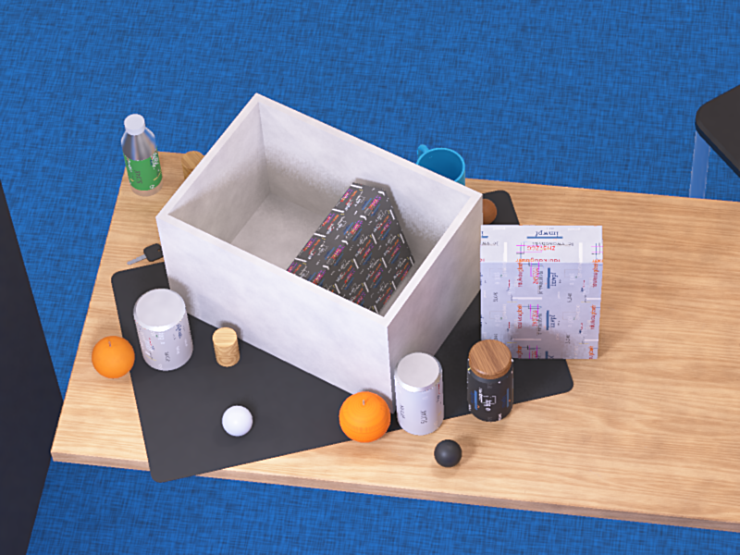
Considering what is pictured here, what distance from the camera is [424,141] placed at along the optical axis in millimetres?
4677

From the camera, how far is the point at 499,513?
164.34 inches

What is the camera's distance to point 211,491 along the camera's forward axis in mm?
4228

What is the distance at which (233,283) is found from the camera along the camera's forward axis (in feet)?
10.885

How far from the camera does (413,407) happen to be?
3.262 meters

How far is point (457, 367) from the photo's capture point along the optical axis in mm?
3389

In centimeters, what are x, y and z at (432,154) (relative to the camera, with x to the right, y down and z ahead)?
(9.4, -18.4, 351.3)

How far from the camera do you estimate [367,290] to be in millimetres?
3392

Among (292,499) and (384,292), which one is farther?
(292,499)

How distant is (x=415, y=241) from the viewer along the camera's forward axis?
3463 millimetres

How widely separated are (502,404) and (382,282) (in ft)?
0.885

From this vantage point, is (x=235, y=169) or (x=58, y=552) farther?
(x=58, y=552)

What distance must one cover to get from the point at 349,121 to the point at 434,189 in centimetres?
140.5

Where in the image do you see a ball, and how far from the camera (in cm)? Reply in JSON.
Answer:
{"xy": [448, 453], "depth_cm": 326.4}

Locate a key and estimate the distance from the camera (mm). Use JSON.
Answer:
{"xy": [149, 253], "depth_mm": 3531}

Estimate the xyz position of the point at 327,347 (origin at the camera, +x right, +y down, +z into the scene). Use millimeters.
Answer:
(-59, 99, 3306)

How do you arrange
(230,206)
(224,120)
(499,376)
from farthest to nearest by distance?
(224,120)
(230,206)
(499,376)

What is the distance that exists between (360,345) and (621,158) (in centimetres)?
150.6

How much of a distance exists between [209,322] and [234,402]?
0.475 feet
